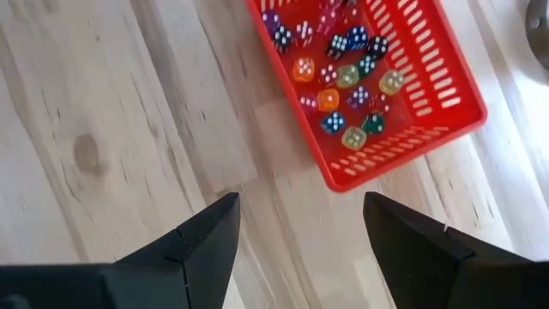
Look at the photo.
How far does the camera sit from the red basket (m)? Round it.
0.20
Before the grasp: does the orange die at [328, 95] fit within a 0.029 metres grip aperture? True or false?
true
